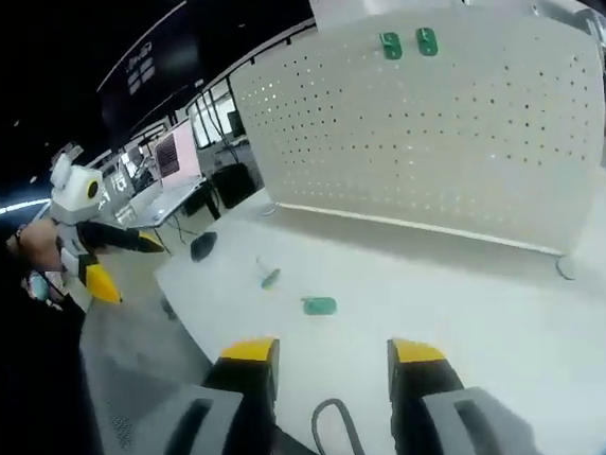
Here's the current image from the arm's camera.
What's the camera's distance to the surface at column 402, row 132?
approx. 0.292 m
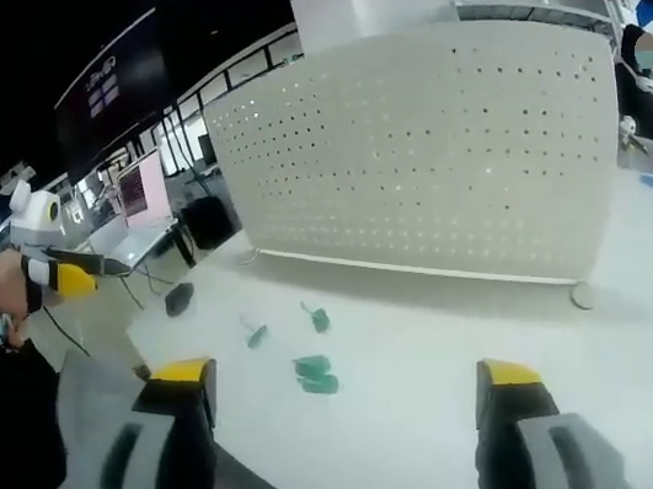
What's the camera's distance to the surface at column 464, row 374?
approx. 0.242 m
